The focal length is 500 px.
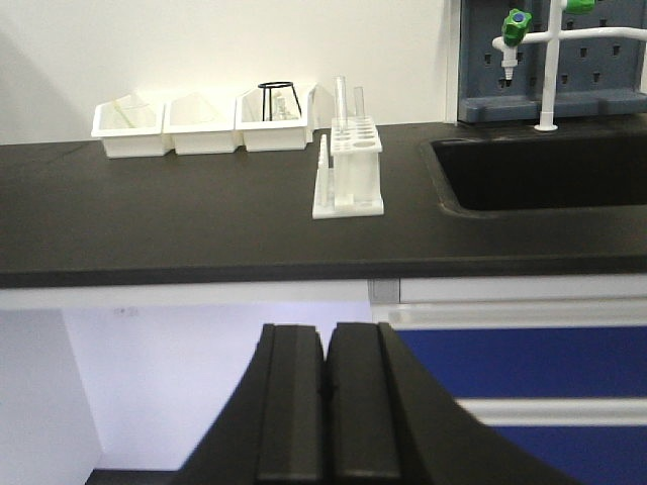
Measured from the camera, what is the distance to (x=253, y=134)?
42.03 inches

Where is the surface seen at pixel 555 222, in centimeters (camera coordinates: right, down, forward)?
(28.8, -0.4, 62.5)

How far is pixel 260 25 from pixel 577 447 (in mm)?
1047

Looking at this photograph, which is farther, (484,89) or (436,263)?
(484,89)

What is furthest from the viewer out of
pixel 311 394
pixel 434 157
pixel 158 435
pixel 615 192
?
pixel 158 435

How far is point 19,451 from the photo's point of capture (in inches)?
36.77

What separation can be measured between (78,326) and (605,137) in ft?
3.796

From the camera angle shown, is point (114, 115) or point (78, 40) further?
point (78, 40)

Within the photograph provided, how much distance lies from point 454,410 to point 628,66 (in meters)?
1.290

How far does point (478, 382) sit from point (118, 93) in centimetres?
110.3

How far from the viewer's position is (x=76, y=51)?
1.252m

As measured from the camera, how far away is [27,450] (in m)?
0.956

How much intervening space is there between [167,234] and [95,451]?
31.36 inches

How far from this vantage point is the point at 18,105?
1.317 metres

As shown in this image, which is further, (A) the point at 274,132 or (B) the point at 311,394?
(A) the point at 274,132

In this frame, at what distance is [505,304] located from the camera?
58.8 cm

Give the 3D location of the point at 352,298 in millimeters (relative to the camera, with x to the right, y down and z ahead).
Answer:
(35, 86, 593)

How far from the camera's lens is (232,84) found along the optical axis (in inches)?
49.15

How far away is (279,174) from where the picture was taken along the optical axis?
908 mm

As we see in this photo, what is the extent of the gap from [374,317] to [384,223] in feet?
0.418

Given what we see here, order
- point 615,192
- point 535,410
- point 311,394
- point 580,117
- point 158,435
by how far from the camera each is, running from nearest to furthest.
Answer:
point 311,394, point 535,410, point 615,192, point 580,117, point 158,435

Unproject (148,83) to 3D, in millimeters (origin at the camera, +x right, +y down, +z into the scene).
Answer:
(-439, -360, 1266)

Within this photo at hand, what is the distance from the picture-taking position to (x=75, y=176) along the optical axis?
100.2 centimetres
